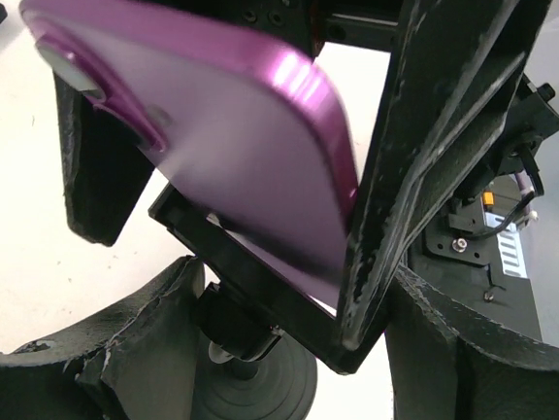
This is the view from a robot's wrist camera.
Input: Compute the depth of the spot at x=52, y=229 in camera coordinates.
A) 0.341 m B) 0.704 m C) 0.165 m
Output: A
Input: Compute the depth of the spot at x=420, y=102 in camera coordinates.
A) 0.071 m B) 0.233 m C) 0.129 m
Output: A
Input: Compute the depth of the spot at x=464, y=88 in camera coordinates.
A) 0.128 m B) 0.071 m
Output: B
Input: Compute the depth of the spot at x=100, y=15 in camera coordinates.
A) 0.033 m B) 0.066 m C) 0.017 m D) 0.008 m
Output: B
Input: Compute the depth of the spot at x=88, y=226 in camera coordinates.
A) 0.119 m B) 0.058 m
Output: A
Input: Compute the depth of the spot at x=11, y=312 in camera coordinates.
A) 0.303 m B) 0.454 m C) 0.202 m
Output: A
